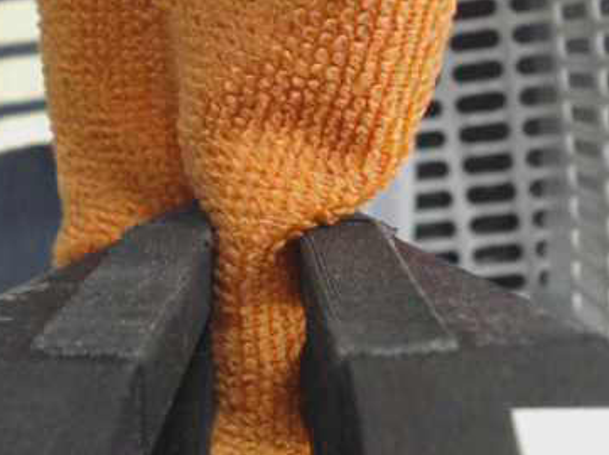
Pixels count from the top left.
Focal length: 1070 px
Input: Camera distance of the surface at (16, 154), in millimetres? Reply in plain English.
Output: From where the picture was taken, the surface at (16, 154) is about 356 millimetres away.
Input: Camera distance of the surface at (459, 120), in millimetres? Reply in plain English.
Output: From where the picture was taken, the surface at (459, 120) is about 489 millimetres away.
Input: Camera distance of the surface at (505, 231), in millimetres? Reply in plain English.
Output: From where the picture was taken, the surface at (505, 231) is about 503 millimetres away.
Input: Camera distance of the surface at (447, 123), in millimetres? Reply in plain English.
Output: From where the picture was taken, the surface at (447, 123) is about 490 millimetres away.
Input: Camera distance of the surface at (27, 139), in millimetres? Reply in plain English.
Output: From where the picture was taken, the surface at (27, 139) is about 356 millimetres away.
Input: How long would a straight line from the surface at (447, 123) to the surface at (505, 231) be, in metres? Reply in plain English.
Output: Measured in 3D, the distance from the surface at (447, 123) to the surface at (505, 231) is 0.058 metres.
